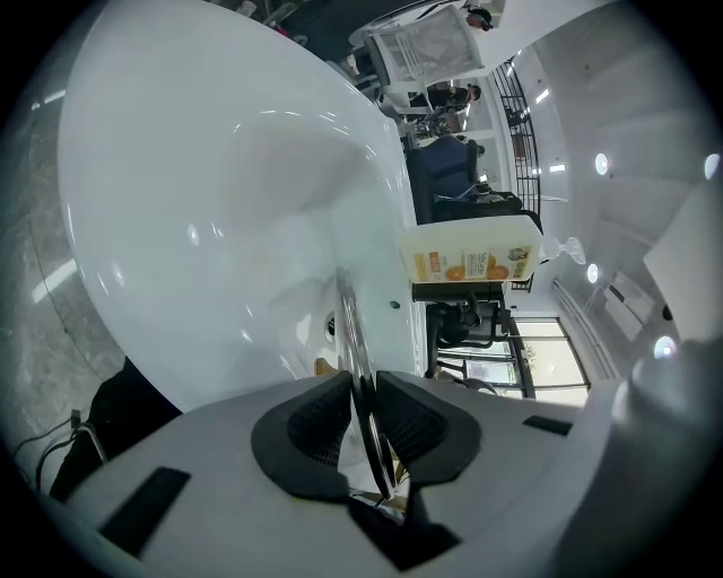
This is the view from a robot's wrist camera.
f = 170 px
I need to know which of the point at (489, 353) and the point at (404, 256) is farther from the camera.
point at (489, 353)
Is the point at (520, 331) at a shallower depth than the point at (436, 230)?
No.
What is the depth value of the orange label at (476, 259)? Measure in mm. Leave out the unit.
225
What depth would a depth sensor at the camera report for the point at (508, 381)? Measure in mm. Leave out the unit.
3044
